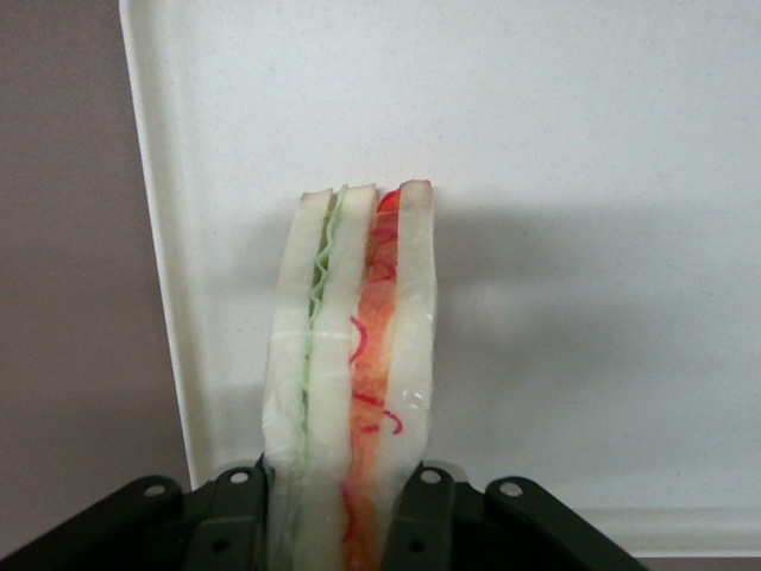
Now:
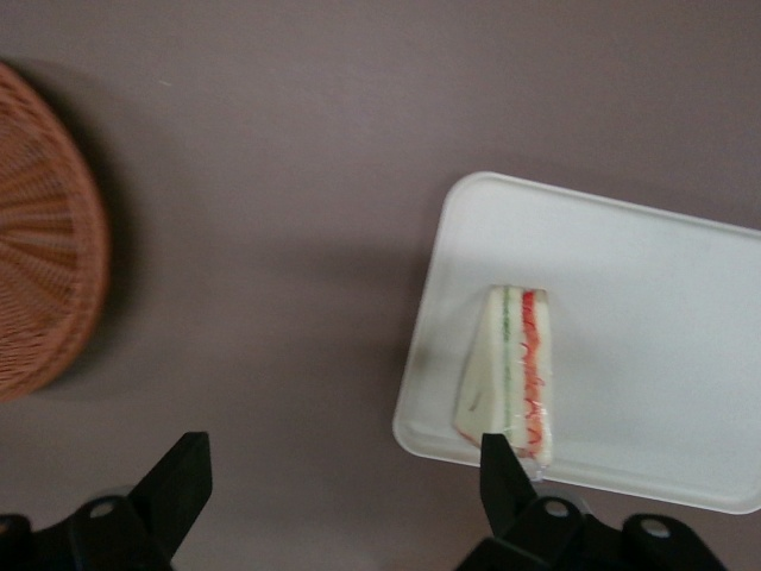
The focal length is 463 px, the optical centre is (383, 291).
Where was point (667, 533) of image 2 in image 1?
on the gripper
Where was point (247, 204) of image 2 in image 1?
out of view
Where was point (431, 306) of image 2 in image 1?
[190, 264]
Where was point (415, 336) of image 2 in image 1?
[180, 332]
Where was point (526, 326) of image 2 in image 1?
[372, 261]
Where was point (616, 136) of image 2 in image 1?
out of view
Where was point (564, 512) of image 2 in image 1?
on the gripper
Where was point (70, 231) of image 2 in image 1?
out of view
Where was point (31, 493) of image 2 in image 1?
out of view
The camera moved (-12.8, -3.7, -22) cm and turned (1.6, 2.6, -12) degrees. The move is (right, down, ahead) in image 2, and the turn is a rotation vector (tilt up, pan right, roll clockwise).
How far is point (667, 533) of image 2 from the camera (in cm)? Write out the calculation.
In image 1: it moves with the camera, so can't triangulate
Depth ≈ 9.3 cm
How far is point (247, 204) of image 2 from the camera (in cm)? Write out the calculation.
In image 1: out of view, so can't triangulate
Depth ≈ 39.1 cm
